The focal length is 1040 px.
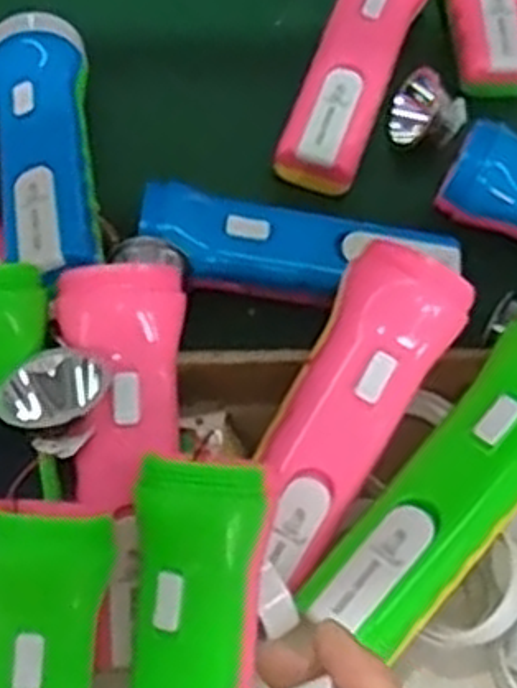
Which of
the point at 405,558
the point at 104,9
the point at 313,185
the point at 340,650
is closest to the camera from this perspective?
the point at 340,650

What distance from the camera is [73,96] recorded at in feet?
1.70

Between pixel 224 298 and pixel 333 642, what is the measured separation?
0.27m

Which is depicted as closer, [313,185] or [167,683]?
[167,683]

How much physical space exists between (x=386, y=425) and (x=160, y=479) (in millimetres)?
99

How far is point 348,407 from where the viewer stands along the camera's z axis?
416 millimetres

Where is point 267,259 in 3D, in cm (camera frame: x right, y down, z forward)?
(0.4, -4.0, 49.4)

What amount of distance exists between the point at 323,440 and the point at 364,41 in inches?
10.20

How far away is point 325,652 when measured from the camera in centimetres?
27.3

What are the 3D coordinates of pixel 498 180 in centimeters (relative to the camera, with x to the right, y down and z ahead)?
(11.7, -8.1, 52.3)

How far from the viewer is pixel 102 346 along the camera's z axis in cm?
40.5

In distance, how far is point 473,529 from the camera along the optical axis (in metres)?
0.40

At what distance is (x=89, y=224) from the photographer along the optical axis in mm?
477

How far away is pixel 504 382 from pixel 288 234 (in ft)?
0.44

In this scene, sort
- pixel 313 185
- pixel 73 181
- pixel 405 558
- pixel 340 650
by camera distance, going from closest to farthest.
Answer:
pixel 340 650, pixel 405 558, pixel 73 181, pixel 313 185

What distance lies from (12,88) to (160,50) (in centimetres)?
12.9

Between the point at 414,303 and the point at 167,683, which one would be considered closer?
the point at 167,683

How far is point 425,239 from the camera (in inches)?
20.32

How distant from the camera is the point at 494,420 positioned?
41.1 centimetres

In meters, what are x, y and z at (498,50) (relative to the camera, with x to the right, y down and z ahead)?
(0.131, -0.161, 0.583)

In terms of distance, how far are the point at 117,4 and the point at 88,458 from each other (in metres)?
0.34

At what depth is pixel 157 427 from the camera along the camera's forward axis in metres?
0.41

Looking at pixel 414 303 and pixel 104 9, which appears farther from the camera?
pixel 104 9
